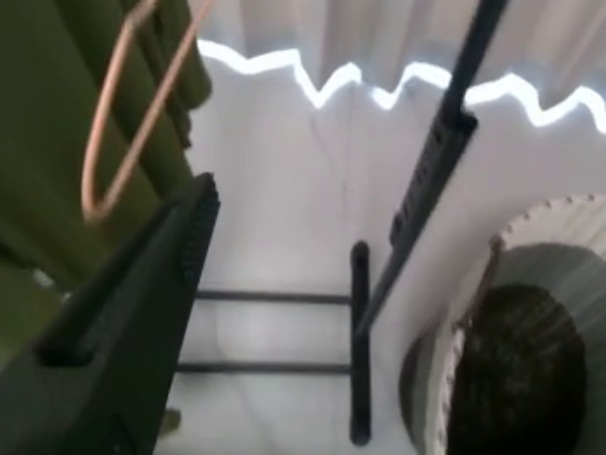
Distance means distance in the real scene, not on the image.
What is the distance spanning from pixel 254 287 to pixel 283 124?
15.92 inches

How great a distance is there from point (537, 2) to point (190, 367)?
3.413 feet

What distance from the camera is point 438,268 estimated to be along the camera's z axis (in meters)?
1.203

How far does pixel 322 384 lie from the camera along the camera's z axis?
43.19 inches

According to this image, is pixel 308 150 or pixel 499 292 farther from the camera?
pixel 308 150

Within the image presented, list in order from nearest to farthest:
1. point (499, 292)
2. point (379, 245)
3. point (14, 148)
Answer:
point (14, 148)
point (499, 292)
point (379, 245)

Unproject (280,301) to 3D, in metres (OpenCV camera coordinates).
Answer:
(-0.043, 0.146, 1.162)

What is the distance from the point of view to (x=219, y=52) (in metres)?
1.399

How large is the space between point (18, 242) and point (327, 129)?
0.983 m

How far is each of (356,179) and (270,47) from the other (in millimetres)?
391

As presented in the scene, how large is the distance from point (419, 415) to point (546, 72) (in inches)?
36.25

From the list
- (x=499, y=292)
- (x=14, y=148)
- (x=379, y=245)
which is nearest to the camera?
(x=14, y=148)

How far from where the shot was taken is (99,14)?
488 mm

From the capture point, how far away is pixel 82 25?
0.480 metres

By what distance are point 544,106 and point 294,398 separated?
94.5 cm

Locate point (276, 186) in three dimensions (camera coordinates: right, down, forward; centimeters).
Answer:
(-5.6, -9.4, 127.2)

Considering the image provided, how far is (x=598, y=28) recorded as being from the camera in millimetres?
1143

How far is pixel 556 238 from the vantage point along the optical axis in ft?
2.899

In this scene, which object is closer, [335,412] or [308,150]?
[335,412]

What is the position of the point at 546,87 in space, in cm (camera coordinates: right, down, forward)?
(61.6, -35.8, 134.5)

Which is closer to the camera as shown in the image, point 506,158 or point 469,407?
point 469,407

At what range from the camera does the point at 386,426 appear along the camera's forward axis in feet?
3.492

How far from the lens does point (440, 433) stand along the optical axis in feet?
2.155
